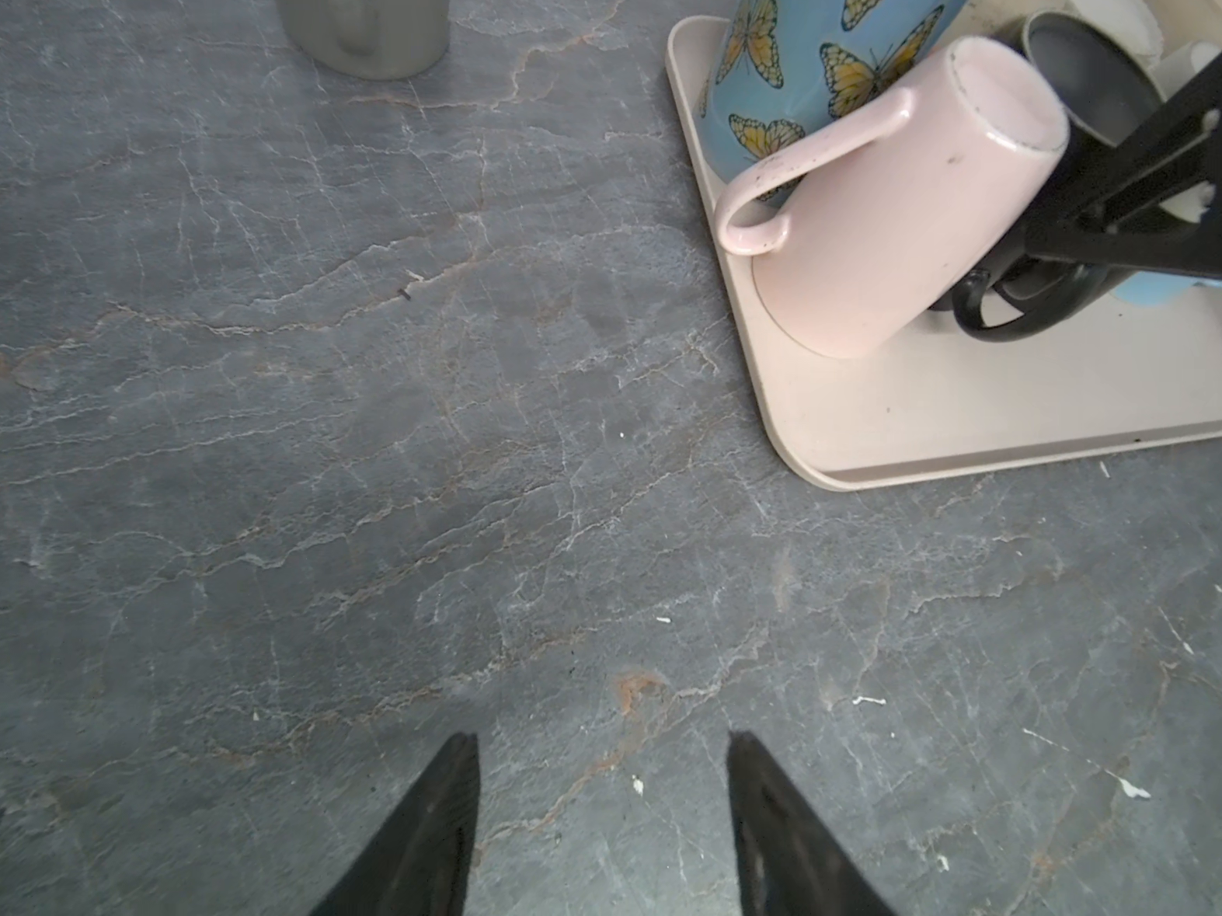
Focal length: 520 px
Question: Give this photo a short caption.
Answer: Mugs gathered on a cream tray

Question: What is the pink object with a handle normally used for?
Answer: Drinking hot drinks

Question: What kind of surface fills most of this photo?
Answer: Dark grey, veined stone-look surface

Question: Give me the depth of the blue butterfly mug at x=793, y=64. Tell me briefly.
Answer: Depth: 22.2 centimetres.

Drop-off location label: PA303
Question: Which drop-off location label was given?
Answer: PA303

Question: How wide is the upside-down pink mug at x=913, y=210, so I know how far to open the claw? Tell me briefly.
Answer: Close to 7.5 centimetres.

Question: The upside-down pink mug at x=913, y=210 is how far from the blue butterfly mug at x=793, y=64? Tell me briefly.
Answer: ~8.4 centimetres

